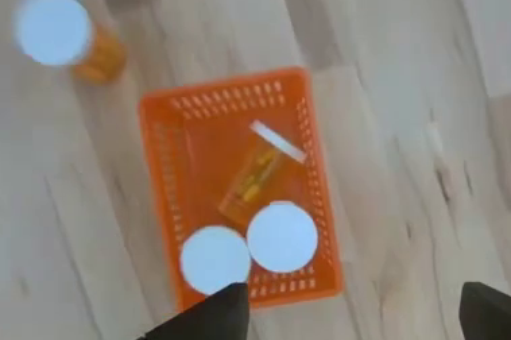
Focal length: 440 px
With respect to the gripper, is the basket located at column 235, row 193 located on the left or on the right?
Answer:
left
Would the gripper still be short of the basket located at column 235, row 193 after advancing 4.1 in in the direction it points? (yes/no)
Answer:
Yes
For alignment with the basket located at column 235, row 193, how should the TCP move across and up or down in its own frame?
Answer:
Left: 2.8 in / down: 1.7 in
